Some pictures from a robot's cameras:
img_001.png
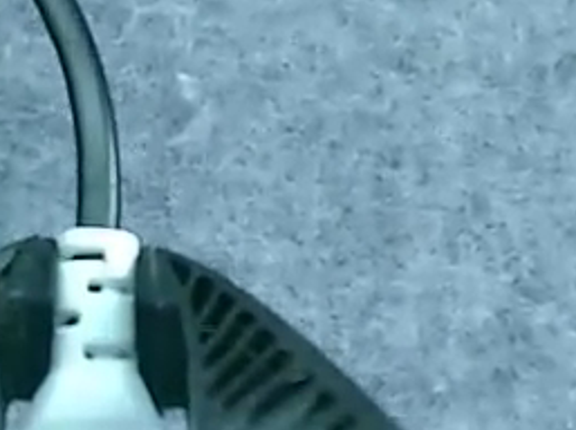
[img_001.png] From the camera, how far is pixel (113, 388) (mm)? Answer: 113 mm
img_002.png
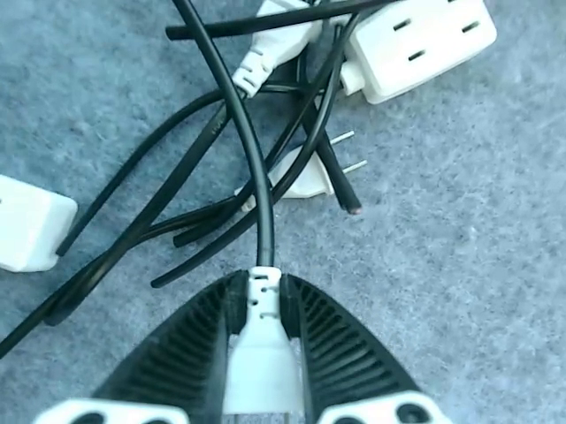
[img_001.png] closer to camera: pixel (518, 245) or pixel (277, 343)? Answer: Pixel (277, 343)
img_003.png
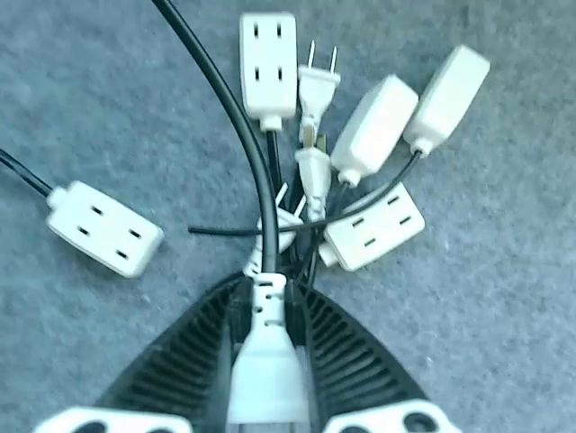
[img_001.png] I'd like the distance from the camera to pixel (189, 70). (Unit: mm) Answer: 174 mm
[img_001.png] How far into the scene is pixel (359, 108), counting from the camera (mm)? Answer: 181 mm
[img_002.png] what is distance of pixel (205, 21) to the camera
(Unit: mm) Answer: 156 mm
